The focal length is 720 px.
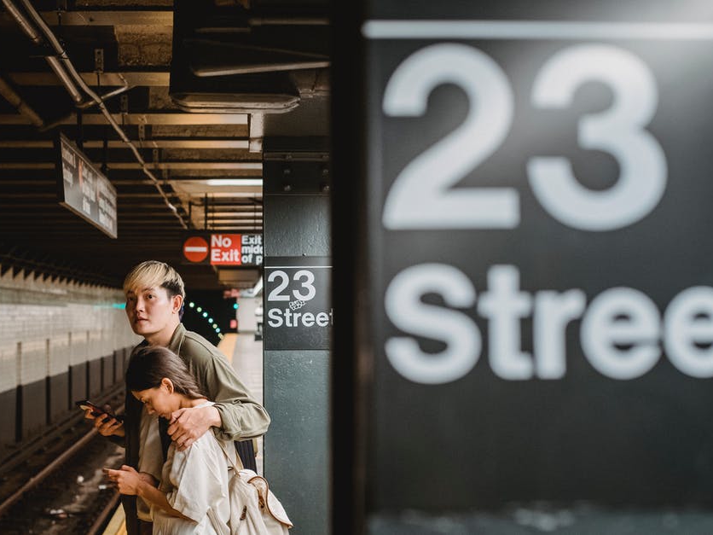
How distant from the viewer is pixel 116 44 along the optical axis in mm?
5114

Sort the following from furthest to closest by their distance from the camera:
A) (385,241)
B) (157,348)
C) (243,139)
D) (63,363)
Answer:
(63,363) → (243,139) → (157,348) → (385,241)

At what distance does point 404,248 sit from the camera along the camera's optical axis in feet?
3.62

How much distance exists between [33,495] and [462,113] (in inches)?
524

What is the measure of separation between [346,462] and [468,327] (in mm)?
274

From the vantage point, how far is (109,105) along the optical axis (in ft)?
19.8

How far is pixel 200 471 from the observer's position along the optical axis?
102 inches

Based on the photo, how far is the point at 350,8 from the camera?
3.65 ft

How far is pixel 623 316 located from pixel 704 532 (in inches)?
13.9

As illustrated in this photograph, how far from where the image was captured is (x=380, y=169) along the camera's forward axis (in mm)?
1100

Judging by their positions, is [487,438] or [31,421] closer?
[487,438]

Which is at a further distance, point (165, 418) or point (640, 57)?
point (165, 418)

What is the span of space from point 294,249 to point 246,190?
385 centimetres

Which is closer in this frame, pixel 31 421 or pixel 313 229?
pixel 313 229

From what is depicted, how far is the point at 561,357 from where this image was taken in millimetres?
1131

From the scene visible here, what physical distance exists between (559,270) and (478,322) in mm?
152

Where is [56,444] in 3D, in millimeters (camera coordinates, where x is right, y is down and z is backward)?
(-7255, 4293, -17332)

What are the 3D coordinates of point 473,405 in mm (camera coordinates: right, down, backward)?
(179, 212, -1116)

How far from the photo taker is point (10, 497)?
1170cm

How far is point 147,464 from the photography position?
280 centimetres

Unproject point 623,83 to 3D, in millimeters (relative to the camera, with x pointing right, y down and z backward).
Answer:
(417, -289, -1147)

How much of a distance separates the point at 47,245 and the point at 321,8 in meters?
14.5

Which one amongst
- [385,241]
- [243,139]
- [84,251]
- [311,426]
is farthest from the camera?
[84,251]
